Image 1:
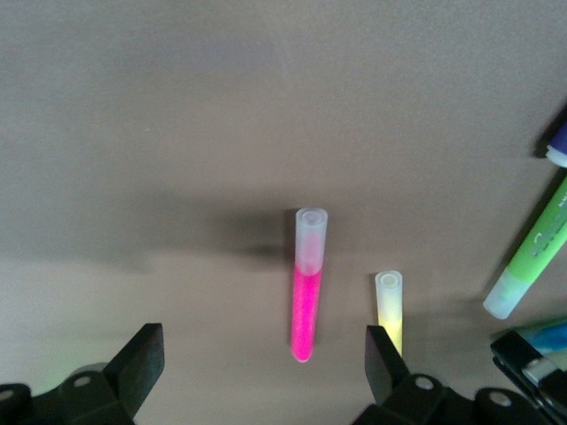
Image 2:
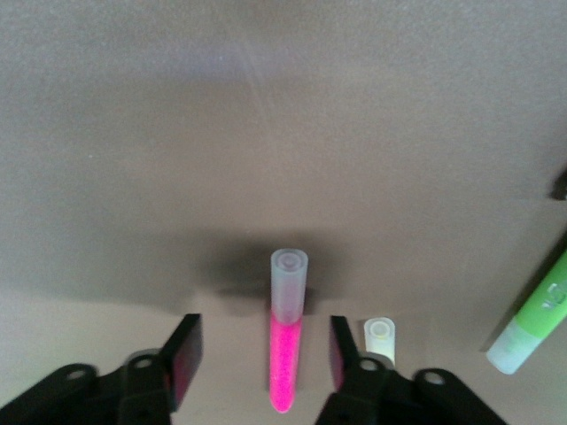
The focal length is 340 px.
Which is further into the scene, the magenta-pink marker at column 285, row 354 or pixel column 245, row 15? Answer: the magenta-pink marker at column 285, row 354
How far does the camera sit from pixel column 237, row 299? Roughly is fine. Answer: 170 millimetres
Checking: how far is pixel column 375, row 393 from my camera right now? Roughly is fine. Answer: 97 millimetres
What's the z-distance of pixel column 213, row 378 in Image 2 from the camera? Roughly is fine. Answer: 217 millimetres
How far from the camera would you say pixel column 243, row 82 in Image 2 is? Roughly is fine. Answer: 106 millimetres
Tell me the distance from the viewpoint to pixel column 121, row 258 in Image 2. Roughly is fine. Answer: 151 millimetres
